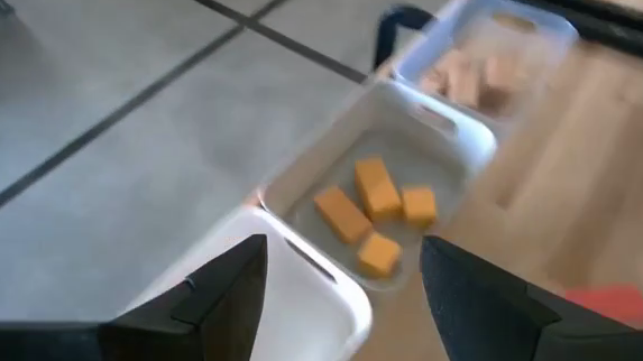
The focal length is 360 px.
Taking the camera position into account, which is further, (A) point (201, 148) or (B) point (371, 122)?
(A) point (201, 148)

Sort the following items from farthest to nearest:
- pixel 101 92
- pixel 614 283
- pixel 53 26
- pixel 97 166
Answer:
pixel 53 26
pixel 101 92
pixel 97 166
pixel 614 283

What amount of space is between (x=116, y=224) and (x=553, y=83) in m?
1.393

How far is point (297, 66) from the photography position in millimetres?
1775

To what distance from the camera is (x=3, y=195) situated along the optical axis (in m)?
1.422

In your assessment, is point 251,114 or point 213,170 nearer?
point 213,170

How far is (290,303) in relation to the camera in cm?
33.0

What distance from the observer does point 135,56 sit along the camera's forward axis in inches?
73.68

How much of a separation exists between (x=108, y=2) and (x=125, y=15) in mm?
196

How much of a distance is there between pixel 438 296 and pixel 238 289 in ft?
0.169

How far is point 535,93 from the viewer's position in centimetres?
44.1

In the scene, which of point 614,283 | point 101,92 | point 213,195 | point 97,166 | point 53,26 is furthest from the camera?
point 53,26

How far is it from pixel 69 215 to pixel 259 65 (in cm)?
105.4

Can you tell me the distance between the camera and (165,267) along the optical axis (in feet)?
4.021

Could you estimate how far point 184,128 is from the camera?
1578 millimetres

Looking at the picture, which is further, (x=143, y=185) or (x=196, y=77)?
(x=196, y=77)

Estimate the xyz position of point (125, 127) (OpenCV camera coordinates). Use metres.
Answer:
(-0.870, -0.235, 1.597)

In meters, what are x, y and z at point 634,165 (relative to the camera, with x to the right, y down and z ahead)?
(0.344, -0.016, 0.401)

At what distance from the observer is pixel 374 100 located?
391 mm

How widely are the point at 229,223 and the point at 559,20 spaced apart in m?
0.429

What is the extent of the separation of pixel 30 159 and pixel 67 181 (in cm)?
23.8

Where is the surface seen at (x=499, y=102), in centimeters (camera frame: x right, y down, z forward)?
(21.2, -9.3, 43.6)

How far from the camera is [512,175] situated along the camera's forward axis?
0.400m
